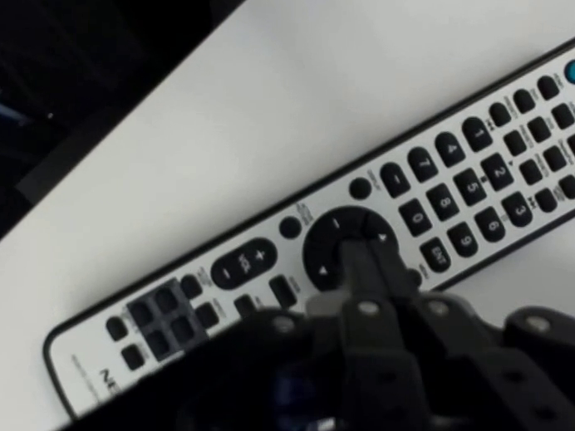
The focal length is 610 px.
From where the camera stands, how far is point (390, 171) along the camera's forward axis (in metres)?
0.193

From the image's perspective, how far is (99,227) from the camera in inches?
7.85

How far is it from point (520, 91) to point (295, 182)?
0.077 m

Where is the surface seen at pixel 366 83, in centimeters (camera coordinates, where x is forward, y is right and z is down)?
(20.6, 2.6, -4.4)

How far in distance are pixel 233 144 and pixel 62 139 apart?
2.722 ft

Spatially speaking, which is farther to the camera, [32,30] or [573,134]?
[32,30]

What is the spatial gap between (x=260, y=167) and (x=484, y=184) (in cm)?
7.2

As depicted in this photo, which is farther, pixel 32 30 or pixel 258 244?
pixel 32 30

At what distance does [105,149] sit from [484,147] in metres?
0.122

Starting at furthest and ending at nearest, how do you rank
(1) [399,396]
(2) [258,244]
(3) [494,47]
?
(3) [494,47], (2) [258,244], (1) [399,396]

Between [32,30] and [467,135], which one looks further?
[32,30]

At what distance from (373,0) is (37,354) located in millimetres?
163

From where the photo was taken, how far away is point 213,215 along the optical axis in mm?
203

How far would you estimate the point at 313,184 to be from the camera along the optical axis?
7.67 inches

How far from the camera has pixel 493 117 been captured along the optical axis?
196mm

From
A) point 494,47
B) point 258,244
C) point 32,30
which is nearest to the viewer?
point 258,244

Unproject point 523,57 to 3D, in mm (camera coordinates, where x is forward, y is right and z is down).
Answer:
(212, 80, -54)

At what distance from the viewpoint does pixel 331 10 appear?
204mm

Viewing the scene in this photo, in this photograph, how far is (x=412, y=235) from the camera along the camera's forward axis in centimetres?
19.5

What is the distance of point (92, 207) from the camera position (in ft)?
0.652

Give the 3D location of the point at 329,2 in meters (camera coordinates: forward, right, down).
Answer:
(0.203, 0.014, -0.071)

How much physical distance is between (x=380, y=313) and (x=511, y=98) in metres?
0.104

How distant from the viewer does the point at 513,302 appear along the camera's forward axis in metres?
0.217
